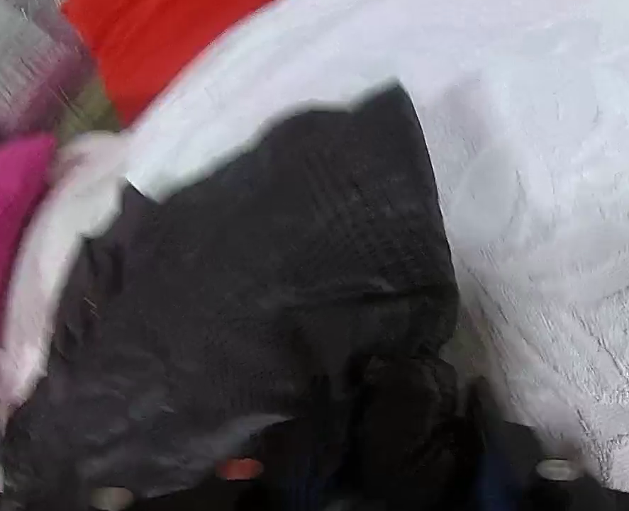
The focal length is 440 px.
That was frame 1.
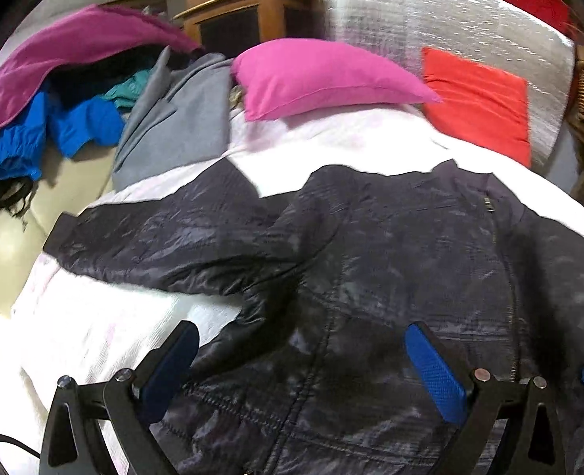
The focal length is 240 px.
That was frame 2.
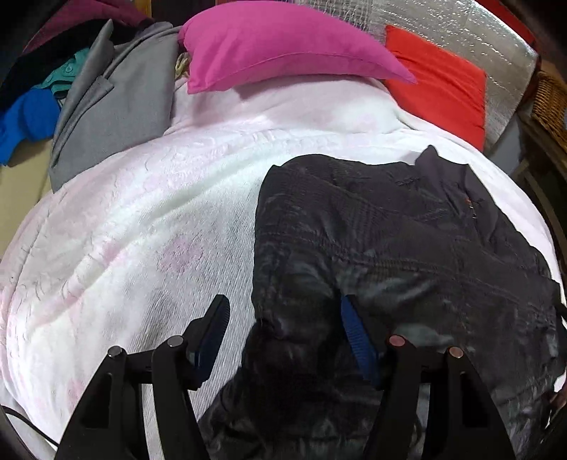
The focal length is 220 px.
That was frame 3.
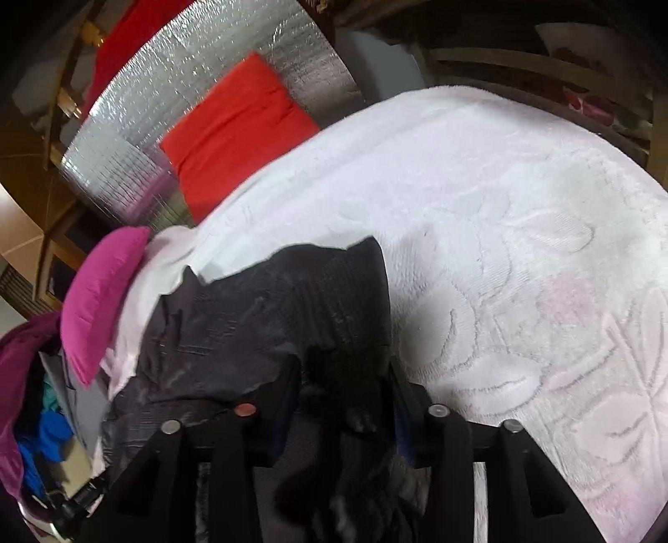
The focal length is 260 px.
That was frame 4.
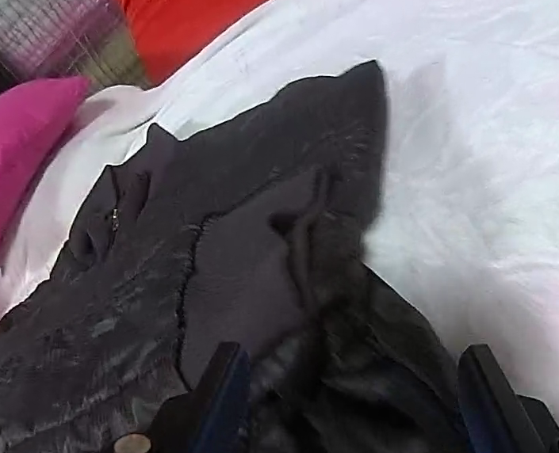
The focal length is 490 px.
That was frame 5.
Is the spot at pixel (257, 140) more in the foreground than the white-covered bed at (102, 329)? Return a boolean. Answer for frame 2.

false

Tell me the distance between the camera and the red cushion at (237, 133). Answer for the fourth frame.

Its depth is about 0.499 m.

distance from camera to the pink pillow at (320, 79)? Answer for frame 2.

0.342 m or so.

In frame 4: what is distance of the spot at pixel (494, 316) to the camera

Around 0.126 m.

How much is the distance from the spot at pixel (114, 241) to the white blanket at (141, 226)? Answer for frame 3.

I'd say 0.031 m.

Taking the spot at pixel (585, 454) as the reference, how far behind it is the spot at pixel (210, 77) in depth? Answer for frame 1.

Looks like 0.347 m.

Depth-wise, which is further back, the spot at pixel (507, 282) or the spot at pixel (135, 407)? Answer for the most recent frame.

Probably the spot at pixel (135, 407).

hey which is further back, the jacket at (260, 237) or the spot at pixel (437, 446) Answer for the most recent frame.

I think the jacket at (260, 237).

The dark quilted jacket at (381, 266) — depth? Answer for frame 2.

The camera is 0.202 m from the dark quilted jacket at (381, 266).

